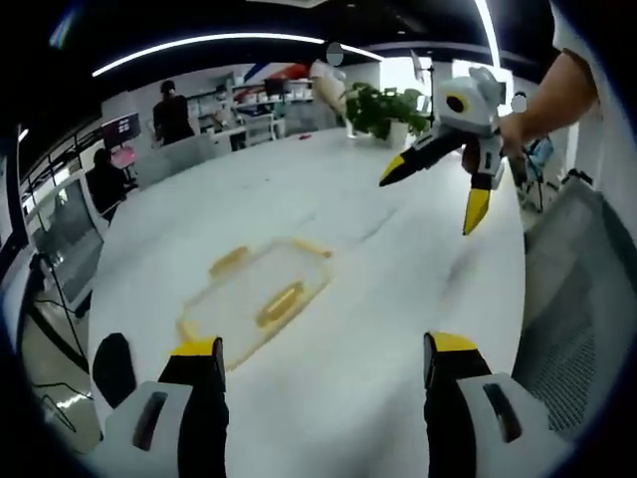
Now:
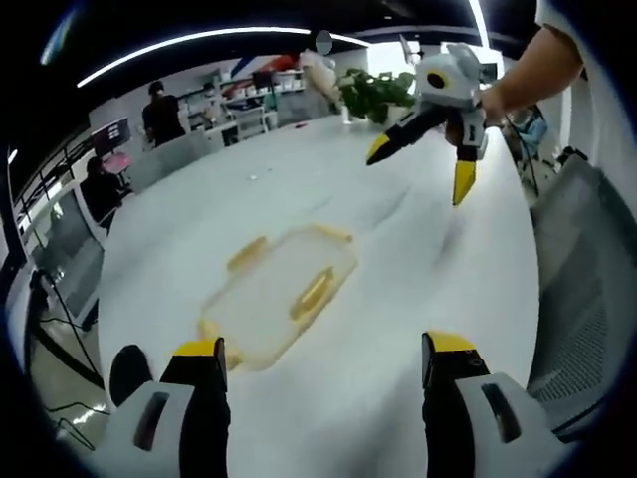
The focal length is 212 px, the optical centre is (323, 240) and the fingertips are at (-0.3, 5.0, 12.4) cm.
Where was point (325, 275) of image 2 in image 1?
[294, 288]
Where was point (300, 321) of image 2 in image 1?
[267, 329]
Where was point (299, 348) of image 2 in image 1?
[265, 354]
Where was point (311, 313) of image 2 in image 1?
[278, 322]
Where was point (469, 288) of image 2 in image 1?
[448, 311]
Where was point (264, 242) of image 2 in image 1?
[246, 252]
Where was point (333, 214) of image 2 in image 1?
[318, 229]
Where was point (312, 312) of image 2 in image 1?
[279, 321]
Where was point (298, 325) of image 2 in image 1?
[265, 332]
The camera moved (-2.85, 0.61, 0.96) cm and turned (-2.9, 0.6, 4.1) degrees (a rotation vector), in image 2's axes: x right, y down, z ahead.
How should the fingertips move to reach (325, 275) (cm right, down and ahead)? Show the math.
In image 1: (294, 288)
Lens distortion: small
Corrected for the turn = (294, 288) rotated by (2.9, -0.6, -4.1) degrees = (295, 279)
Parallax in x = 295 - 325 = -30 px
Pixels from centre = 295 - 323 = -28 px
Depth = (focal length * move right - pixels from centre * move ahead) / parallax = (212 * (-2.85) - (-28) * 0.96) / (-30) = (-604.2 - (-26.88)) / (-30) = -577.32 / (-30) = 19.2 cm
Right of the camera = (x - centre x) * depth / focal length = (325 - 323) * 19.2 / 212 = 0.2 cm
Down from the camera = (y - centre y) * depth / focal length = (275 - 240) * 19.2 / 212 = 3.2 cm
Offset = (right, down, depth) - fingertips = (0.2, 3.2, 19.2) - (-0.3, 5.0, 12.4) = (0.5, -1.8, 6.8) cm
Would closing now pinch that exact spot? no
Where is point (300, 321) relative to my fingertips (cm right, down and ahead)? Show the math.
In image 1: (267, 329)
Lens distortion: too large to triangulate
Estimated depth ≈ 17.4 cm
Right of the camera ≈ -2.1 cm
Down from the camera ≈ 7.0 cm
Offset = (right, down, depth) - fingertips = (-2.1, 7.0, 17.4) - (-0.3, 5.0, 12.4) = (-1.8, 2.0, 5.0) cm
Would closing now pinch that exact spot? no
